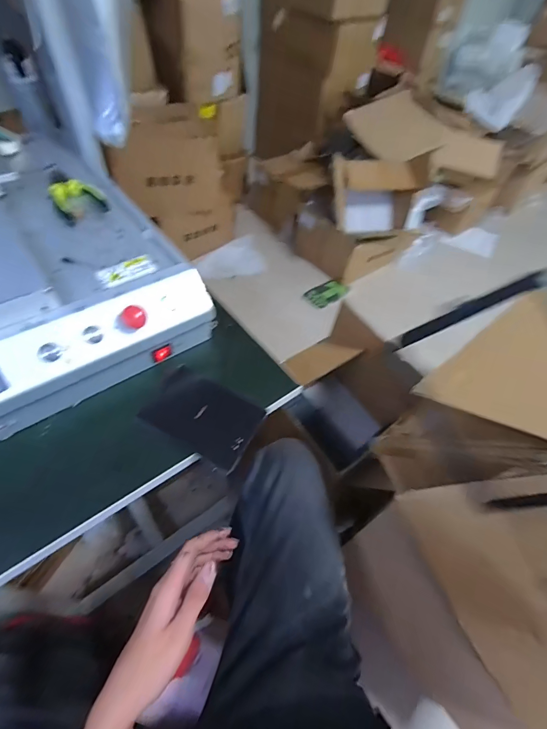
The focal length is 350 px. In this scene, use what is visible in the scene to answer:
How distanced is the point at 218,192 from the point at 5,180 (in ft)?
4.020

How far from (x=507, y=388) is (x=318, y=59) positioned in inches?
86.29

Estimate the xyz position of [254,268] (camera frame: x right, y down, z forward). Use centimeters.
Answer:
(-9.5, -49.2, 176.0)

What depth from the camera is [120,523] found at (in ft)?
3.409

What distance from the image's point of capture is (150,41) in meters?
1.440

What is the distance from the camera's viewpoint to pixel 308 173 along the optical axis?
80.81 inches

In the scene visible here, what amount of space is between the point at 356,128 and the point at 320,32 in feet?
1.767

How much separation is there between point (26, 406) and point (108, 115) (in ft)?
1.696

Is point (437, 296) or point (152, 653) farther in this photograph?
point (437, 296)

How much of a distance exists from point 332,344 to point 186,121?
1097 mm

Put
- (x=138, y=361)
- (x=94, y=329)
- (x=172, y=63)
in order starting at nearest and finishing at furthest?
(x=94, y=329), (x=138, y=361), (x=172, y=63)

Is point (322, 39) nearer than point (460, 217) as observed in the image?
Yes

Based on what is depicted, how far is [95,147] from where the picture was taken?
2.115ft

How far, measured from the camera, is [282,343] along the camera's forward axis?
187.7cm

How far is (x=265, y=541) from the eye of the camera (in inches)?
19.97

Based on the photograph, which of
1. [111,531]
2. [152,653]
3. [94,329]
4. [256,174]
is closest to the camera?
[152,653]

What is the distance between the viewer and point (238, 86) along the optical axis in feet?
5.689

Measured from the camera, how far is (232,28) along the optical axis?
1539mm

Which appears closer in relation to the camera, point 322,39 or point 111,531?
point 111,531

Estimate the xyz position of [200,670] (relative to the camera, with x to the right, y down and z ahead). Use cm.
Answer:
(-10.3, 43.4, 48.9)

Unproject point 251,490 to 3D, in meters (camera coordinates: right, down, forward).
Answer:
(-0.037, 0.212, 0.584)

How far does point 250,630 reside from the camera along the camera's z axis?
445mm

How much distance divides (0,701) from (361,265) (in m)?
1.855
